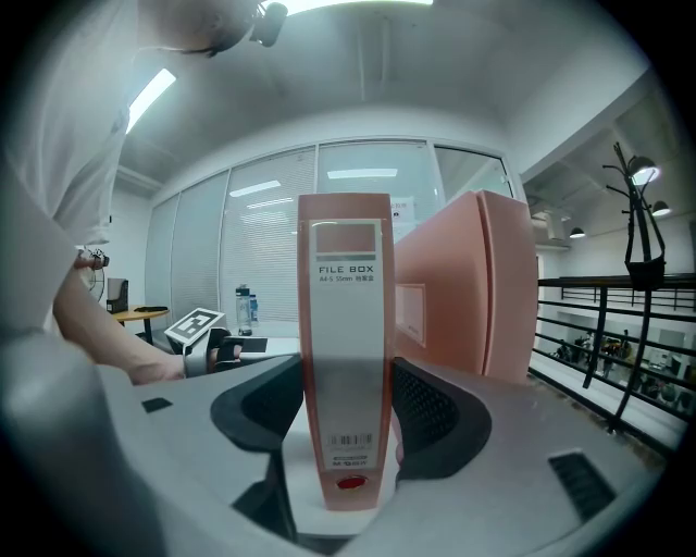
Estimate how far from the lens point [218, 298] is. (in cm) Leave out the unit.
149
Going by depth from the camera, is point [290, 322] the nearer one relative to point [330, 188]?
yes
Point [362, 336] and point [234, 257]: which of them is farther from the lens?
point [234, 257]
